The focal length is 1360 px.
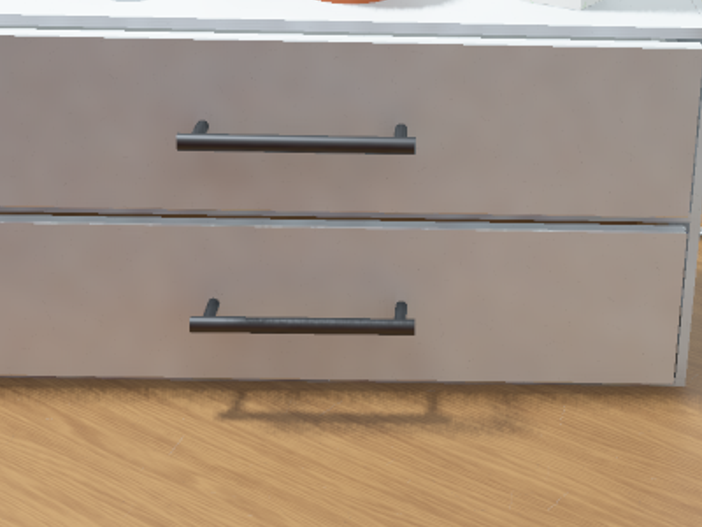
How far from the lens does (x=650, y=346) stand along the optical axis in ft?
3.020

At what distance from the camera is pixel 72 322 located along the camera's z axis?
37.17 inches

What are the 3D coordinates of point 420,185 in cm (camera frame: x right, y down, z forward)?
(4.5, -5.0, 88.2)

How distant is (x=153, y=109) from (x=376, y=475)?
269mm

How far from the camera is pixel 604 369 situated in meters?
0.931

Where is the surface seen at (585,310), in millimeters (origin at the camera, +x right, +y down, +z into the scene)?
(158, 32, 912)

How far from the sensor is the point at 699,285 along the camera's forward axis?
108.9cm

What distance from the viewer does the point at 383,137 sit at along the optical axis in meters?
0.837

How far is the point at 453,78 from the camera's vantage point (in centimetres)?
85.0

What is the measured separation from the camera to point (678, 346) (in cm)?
93.3

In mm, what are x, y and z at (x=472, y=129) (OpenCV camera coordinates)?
(77, -85, 863)

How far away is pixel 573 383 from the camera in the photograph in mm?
951

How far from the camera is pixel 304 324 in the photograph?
89.3 cm
